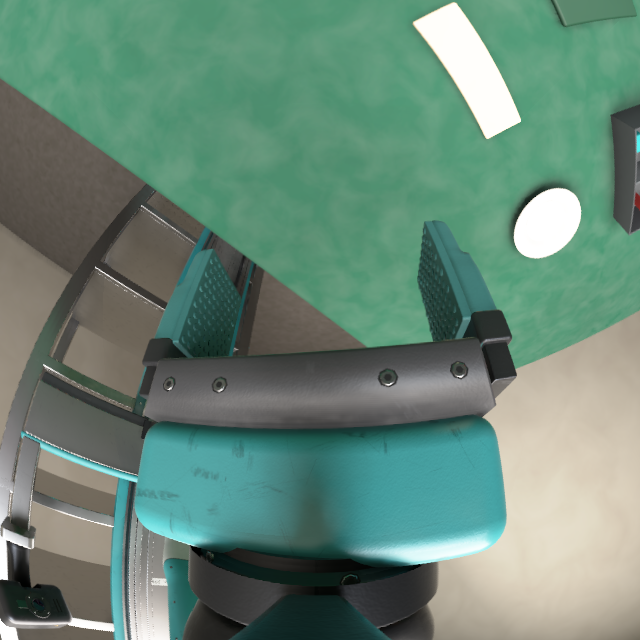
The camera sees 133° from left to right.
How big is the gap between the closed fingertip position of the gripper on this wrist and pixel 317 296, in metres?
0.295

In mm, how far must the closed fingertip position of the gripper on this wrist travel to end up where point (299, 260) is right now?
243

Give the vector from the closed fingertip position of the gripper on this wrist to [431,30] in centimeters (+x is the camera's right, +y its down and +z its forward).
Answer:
(9.4, -21.6, -0.3)

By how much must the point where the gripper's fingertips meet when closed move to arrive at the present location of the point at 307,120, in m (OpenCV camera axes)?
(-0.012, -0.161, 0.085)

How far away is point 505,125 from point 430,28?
0.405 feet

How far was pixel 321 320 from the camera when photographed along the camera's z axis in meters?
1.755

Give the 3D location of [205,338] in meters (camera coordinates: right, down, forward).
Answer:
(-0.047, 0.008, 0.108)

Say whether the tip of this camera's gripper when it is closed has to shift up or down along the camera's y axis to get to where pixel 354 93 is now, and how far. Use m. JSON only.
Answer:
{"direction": "up", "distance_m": 0.178}

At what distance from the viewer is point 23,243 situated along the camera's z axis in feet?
3.472

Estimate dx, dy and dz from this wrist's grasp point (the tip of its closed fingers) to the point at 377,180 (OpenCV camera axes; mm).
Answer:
(61, -122, 137)

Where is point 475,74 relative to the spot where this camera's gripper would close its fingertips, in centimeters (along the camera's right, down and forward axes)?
(14.2, -19.7, 2.3)

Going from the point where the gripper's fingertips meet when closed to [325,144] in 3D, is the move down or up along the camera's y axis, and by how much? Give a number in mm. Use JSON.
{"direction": "up", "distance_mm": 146}

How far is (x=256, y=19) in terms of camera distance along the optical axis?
128 millimetres

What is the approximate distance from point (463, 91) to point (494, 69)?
0.143 feet

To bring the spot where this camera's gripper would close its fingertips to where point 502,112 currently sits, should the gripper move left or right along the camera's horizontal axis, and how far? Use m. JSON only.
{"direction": "right", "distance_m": 0.180}

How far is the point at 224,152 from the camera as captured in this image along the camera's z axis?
0.781 feet

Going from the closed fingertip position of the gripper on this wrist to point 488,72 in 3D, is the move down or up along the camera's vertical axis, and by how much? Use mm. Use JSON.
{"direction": "up", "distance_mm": 200}

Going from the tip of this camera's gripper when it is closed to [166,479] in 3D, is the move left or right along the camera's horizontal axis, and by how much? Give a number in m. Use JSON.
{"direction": "left", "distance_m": 0.039}

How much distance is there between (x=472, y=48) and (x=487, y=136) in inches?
3.75

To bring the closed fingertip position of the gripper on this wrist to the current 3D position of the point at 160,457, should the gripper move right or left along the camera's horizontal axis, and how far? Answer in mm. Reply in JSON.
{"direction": "left", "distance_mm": 42}
